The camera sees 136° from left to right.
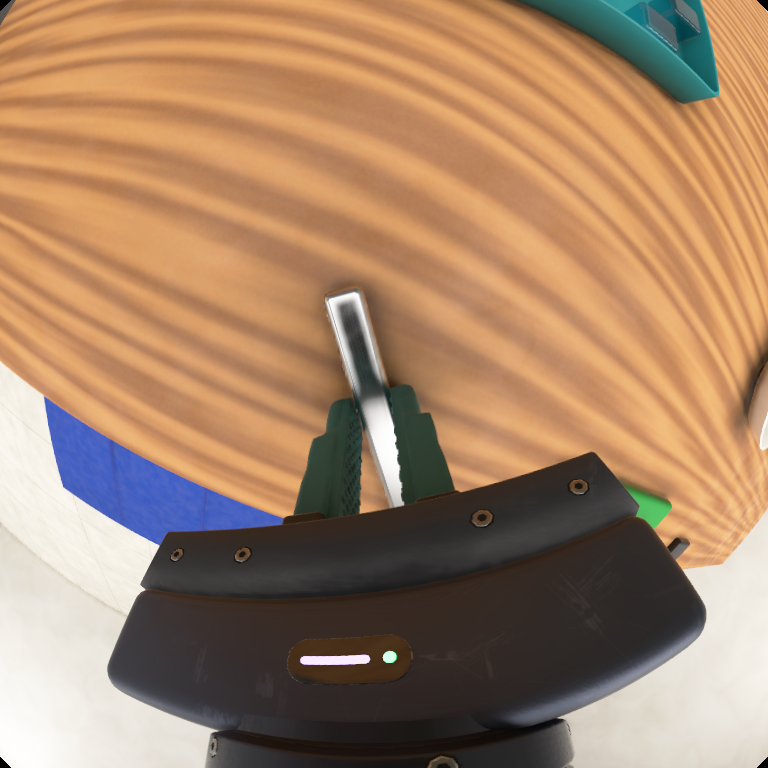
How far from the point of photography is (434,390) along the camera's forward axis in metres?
0.160

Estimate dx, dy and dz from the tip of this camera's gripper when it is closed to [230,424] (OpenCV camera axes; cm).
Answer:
(-8.1, 1.0, 1.2)

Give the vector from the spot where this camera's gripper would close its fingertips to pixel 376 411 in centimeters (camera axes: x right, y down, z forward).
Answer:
(0.0, 0.0, -0.3)

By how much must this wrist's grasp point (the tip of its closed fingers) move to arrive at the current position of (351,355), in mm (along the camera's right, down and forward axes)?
(-10, -25, -14)

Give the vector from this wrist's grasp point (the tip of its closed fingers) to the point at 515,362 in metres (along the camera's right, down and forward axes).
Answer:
(0.071, -0.023, 0.003)

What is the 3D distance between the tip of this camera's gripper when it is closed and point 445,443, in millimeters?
48

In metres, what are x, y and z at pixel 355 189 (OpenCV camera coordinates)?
(-0.012, -0.083, 0.120)

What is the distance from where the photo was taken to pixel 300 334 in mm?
145

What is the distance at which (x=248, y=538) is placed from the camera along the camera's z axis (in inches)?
2.48

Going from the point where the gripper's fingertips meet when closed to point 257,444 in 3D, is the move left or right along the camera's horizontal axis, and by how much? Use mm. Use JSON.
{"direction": "left", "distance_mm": 67}

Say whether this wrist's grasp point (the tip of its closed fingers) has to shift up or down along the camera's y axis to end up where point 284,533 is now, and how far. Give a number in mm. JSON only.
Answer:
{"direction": "down", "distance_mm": 20}

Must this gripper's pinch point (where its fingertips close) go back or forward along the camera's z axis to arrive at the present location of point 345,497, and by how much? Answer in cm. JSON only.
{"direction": "back", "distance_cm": 6.0}

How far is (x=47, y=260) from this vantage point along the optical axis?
0.113 metres

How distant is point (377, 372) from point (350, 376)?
1.2 cm

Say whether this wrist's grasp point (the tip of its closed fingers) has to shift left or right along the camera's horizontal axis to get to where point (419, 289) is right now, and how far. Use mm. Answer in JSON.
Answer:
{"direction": "right", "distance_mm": 20}

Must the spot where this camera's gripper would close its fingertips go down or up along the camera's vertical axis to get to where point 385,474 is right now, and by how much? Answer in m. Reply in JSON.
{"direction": "down", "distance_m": 0.035}

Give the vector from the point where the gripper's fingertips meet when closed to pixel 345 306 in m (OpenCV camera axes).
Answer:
(-0.012, -0.044, -0.023)

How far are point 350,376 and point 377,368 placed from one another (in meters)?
0.013

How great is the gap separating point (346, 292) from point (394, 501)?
0.116 meters

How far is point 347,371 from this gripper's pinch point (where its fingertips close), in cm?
2.4
